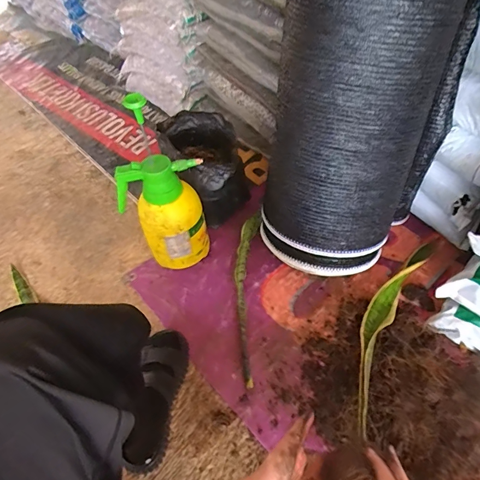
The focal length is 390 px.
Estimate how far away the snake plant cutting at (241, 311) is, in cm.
82.8
